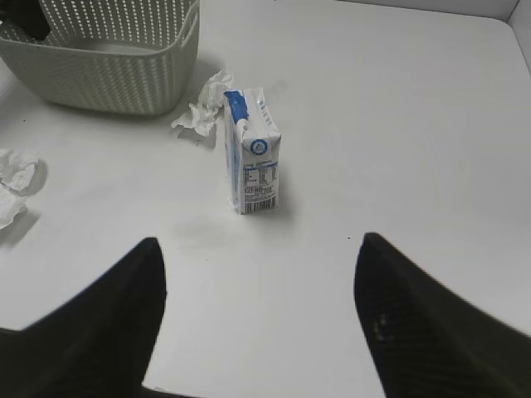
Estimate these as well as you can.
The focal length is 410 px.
[INFO] the basket near (109, 79) lateral displacement relative to the gripper: 15cm to the left.
[INFO] the basket near (109, 79) forward offset from the gripper tips along the gripper's pointing direction: 34cm.
[INFO] axial distance tip to the milk near (253, 152): 20cm.
